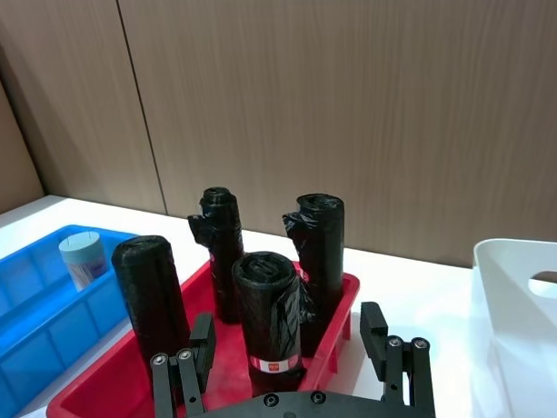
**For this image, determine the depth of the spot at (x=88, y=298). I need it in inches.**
About 15.4 in from the camera.

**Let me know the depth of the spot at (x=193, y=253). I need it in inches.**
Around 22.7 in.

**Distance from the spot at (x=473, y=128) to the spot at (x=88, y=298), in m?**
0.475 m

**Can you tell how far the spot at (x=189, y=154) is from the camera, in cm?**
It's 62.3 cm away.

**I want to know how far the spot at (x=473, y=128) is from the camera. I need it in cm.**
It's 41.0 cm away.

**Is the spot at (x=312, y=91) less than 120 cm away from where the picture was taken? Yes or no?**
Yes

